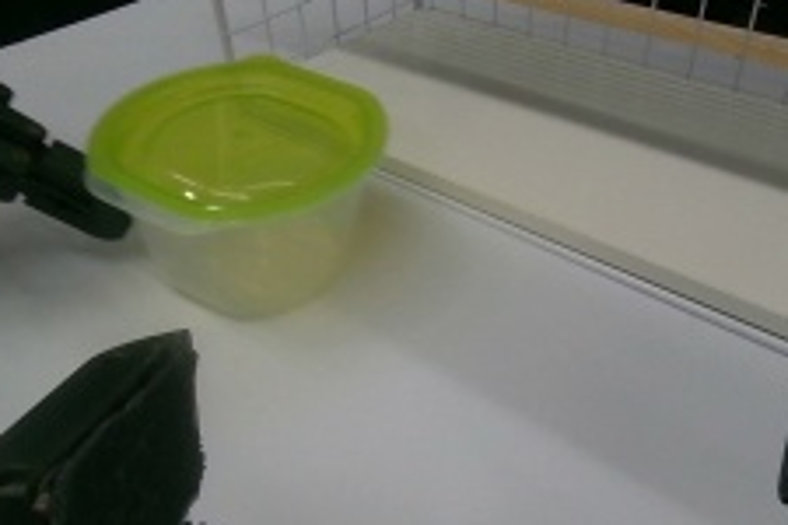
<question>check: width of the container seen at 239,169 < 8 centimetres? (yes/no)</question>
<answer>No.</answer>
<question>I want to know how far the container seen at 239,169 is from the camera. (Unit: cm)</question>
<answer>~31.3 centimetres.</answer>
